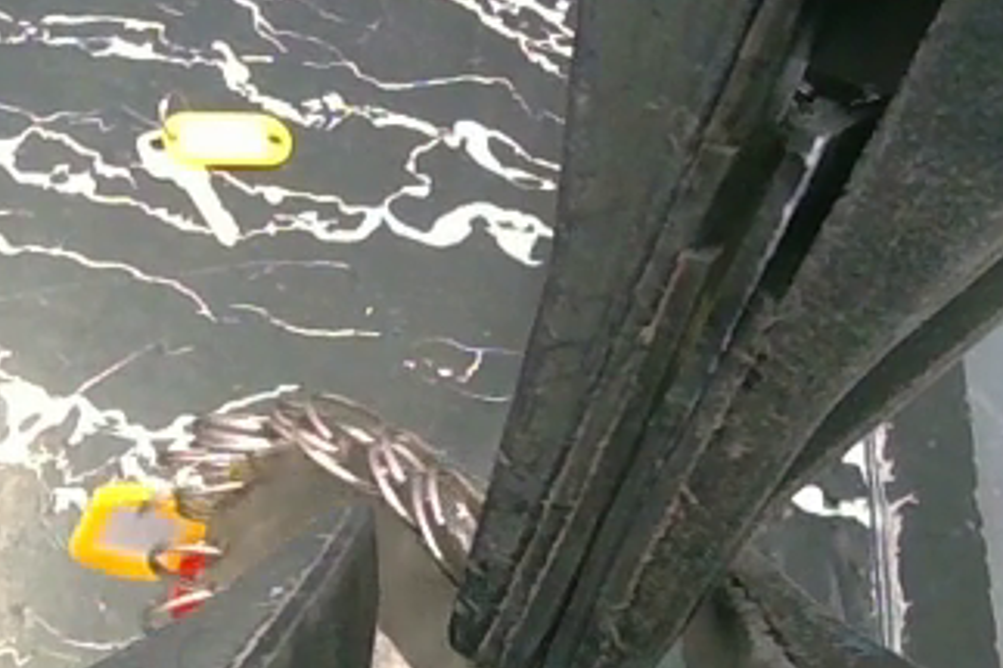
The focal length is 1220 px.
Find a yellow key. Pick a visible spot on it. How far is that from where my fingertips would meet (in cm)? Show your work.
Where the fingertips would meet: at (514, 540), depth ≈ 14.9 cm
Yellow key: at (203, 141), depth ≈ 45.5 cm
Forward = object depth - fingertip depth = 45.5 - 14.9 = 30.6 cm
Right of the fingertips ≈ -12.0 cm
Down from the fingertips ≈ -11.0 cm
Distance = √(forward² + right² + down²) = √(30.6² + (-12.0)² + (-11.0)²) = 34.7 cm
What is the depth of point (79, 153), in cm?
43.7
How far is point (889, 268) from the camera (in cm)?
8.7
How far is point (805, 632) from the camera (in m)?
0.101
